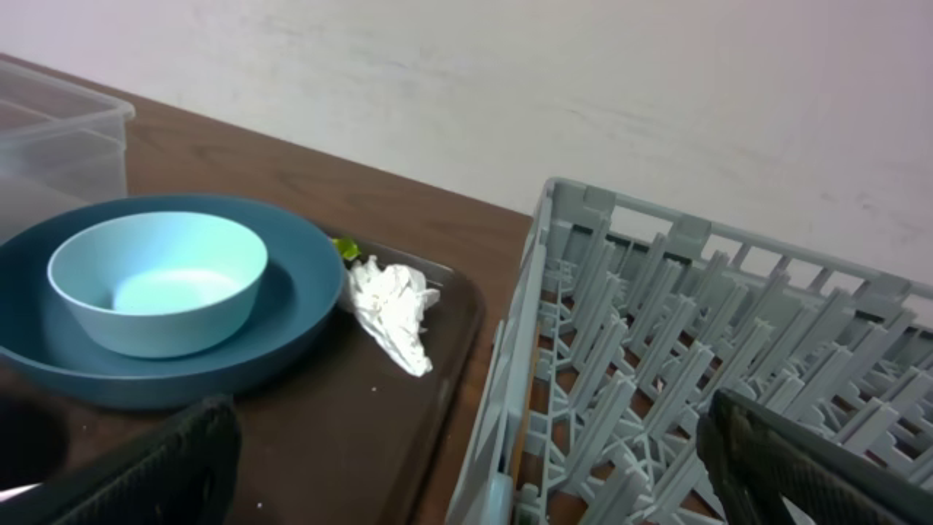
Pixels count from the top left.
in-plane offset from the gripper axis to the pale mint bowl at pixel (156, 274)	left: 224 mm, then down: 81 mm
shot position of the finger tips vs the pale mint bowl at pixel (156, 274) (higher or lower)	lower
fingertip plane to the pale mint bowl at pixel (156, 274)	233 mm
